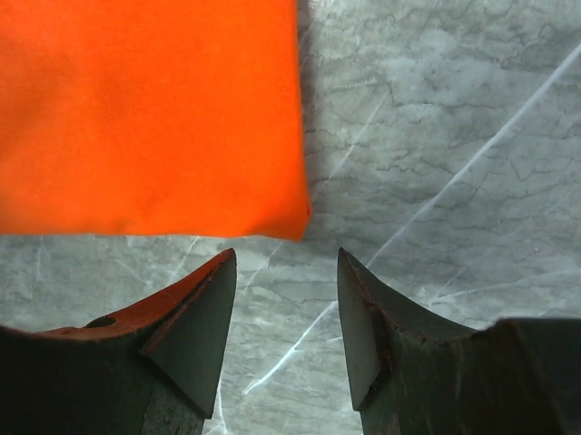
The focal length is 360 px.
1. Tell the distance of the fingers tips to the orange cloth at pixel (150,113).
79 mm
